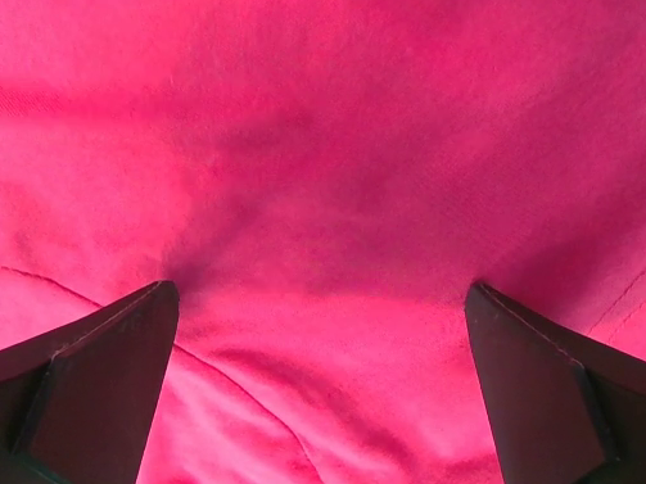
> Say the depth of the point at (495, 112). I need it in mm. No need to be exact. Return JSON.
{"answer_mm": 112}
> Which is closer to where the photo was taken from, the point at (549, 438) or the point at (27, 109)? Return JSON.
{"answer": "point at (549, 438)"}
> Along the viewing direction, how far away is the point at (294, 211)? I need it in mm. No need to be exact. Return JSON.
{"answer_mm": 131}
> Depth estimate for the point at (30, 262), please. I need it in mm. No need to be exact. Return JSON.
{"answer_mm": 150}
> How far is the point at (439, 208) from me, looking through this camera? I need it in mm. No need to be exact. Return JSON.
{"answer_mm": 128}
